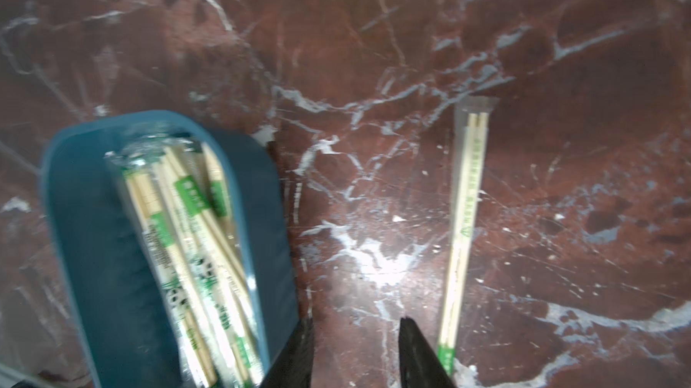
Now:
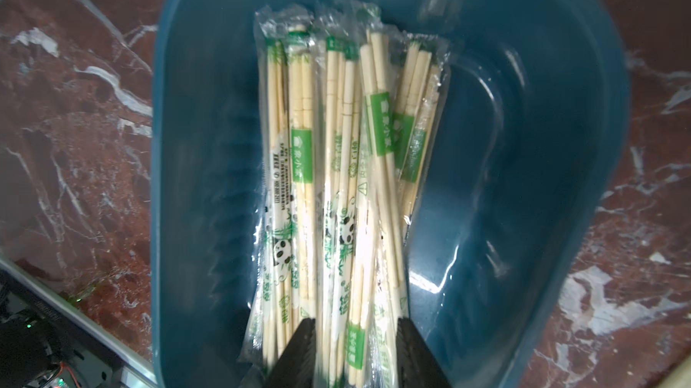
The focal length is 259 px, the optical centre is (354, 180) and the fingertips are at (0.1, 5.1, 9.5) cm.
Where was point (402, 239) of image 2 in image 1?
[242, 261]
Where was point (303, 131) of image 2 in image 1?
[155, 214]
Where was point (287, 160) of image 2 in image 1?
[157, 235]
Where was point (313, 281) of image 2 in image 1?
[201, 311]
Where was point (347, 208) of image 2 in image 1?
[198, 253]
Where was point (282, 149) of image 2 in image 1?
[152, 229]
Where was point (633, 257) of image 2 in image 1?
[384, 223]
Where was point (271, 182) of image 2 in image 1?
[150, 252]
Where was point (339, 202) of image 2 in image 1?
[194, 251]
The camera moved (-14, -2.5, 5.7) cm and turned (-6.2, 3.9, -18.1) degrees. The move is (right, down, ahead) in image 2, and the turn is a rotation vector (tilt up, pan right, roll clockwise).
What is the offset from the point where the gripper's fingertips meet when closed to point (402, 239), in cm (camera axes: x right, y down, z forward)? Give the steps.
In image 1: (242, 261)
Lens distortion: small
With the camera's turn undone = (242, 261) rotated by (6.2, -3.9, 18.1) degrees = (207, 192)
Disparity in x = 207 - 402 = -195 px
Pixels from centre = 207 - 354 = -147 px
Depth = (focal length × move right - pixels from centre × move ahead) / disparity = (259 × (-14) - (-147) × 5.7) / (-195) = (-3626 - (-837.9)) / (-195) = -2788.1 / (-195) = 14.3 cm
Right of the camera ≈ 2.6 cm
Down from the camera ≈ 3.0 cm
From the fingertips = (right, down, depth) - fingertips = (2.6, 3.0, 14.3) - (0.1, 5.1, 9.5) = (2.5, -2.1, 4.8) cm
Between the fingers? no
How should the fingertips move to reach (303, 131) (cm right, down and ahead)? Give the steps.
In image 1: (155, 214)
Lens distortion: small
With the camera's turn undone = (155, 214) rotated by (6.2, -3.9, 18.1) degrees = (128, 117)
Disparity in x = 128 - 303 = -175 px
Pixels from centre = 128 - 354 = -226 px
Depth = (focal length × move right - pixels from centre × move ahead) / disparity = (259 × (-14) - (-226) × 5.7) / (-175) = (-3626 - (-1288.2)) / (-175) = -2337.8 / (-175) = 13.4 cm
Right of the camera = (x - centre x) × depth / focal length = (303 - 354) × 13.4 / 259 = -2.6 cm
Down from the camera = (y - centre y) × depth / focal length = (131 - 180) × 13.4 / 259 = -2.5 cm
From the fingertips = (right, down, depth) - fingertips = (-2.6, -2.5, 13.4) - (0.1, 5.1, 9.5) = (-2.7, -7.6, 3.9) cm
Between the fingers? no
